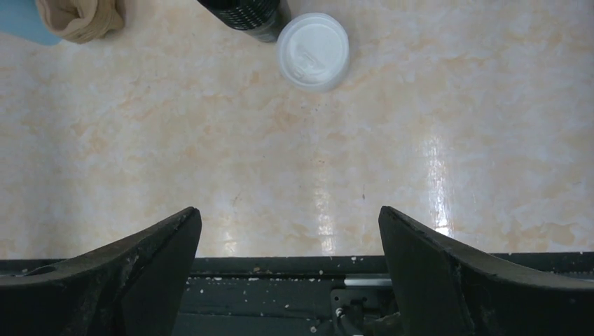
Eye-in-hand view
1. Looking at the image, how far left or right of the fingertips is the black cup near (x=254, y=17) (inches)?
left: 1.7
2. Which way is the white lid near (x=312, y=45), left or right of the gripper jaws?
right
3. How far past the fingertips, in the pointing direction, is the black cup near (x=254, y=17) (inches)? Number only.
10.6
4. Still short of the white lid near (x=312, y=45) after the jaws advance 20 in straight ahead?
No
